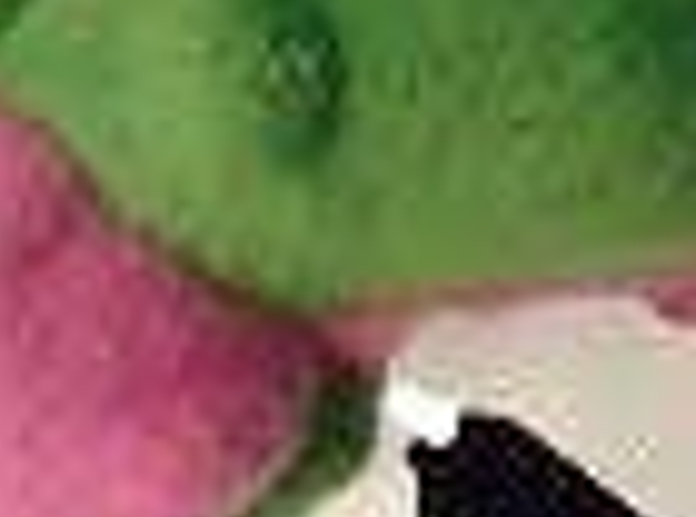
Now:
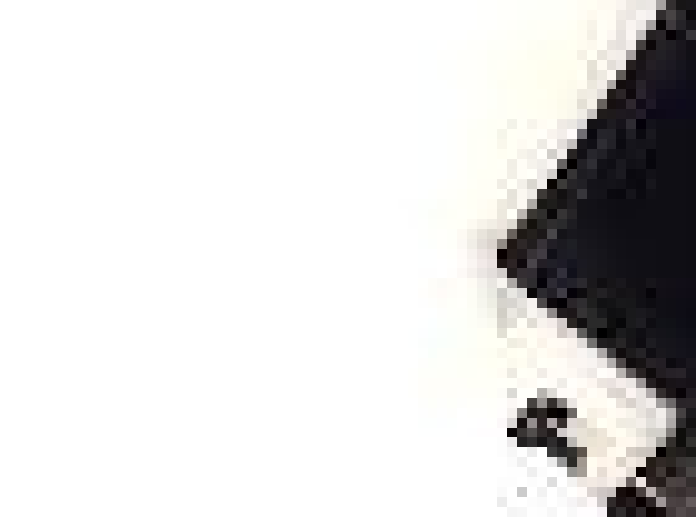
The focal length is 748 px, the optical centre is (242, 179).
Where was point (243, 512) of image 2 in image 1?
out of view
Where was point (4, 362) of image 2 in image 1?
out of view
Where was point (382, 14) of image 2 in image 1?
hidden
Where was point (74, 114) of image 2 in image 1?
out of view
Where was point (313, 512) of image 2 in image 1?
out of view
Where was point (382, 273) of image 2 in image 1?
out of view
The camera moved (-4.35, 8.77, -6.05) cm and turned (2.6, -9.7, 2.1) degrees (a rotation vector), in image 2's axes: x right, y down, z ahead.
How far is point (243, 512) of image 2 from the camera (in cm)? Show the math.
In image 1: out of view, so can't triangulate
Depth: about 25.2 cm
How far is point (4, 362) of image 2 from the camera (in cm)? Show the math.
In image 1: out of view, so can't triangulate
Depth: about 29.3 cm
